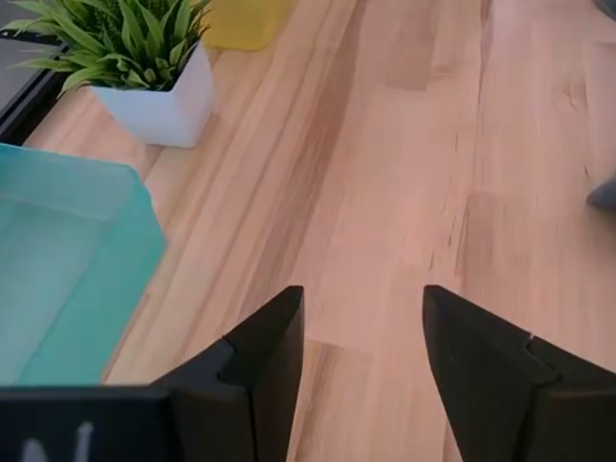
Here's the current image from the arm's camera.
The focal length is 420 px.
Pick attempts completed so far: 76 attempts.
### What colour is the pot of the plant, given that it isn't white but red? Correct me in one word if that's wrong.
White

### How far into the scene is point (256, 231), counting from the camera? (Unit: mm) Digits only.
313

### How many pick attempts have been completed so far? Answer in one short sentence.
So far, 76 attempts have been completed.

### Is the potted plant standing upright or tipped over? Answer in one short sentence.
The potted plant is standing upright.

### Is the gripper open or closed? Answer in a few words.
The gripper is open.

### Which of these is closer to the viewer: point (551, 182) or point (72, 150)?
point (551, 182)

